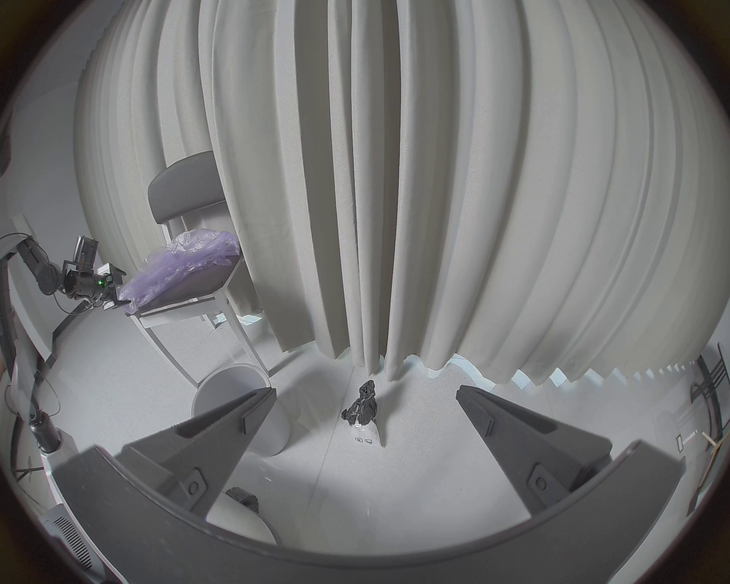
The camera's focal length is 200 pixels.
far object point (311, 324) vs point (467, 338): point (311, 324)
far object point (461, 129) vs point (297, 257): point (297, 257)
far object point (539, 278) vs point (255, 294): point (255, 294)
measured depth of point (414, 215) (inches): 13.8
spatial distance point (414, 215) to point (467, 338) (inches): 19.8
